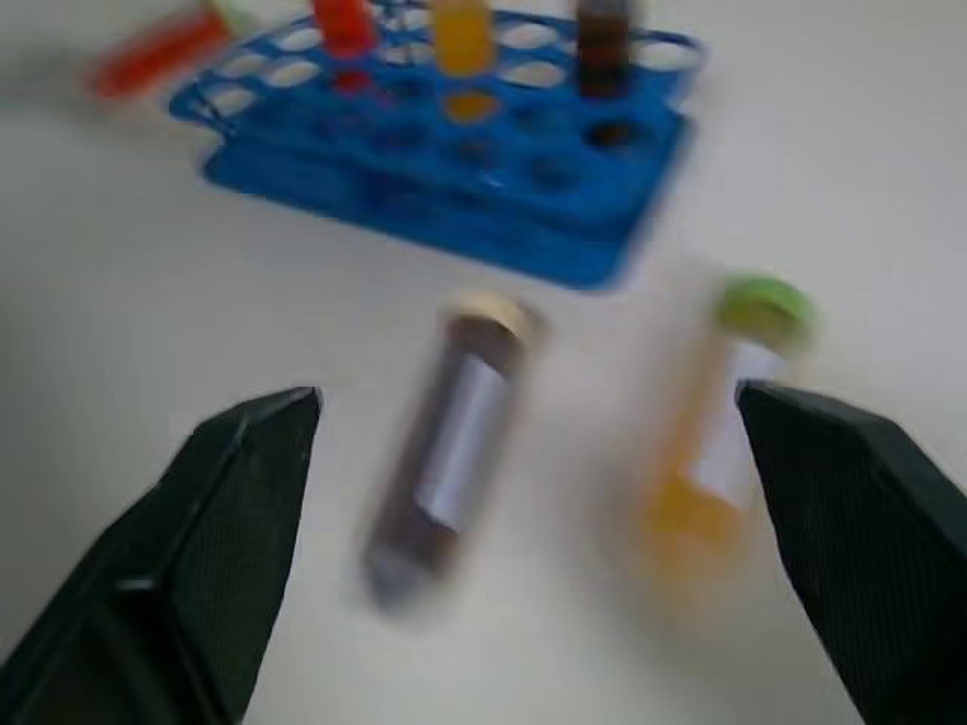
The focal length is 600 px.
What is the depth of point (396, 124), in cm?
28.5
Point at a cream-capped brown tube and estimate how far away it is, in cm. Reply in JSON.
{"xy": [438, 482], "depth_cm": 19.9}
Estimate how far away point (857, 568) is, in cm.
7.0
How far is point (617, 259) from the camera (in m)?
0.269
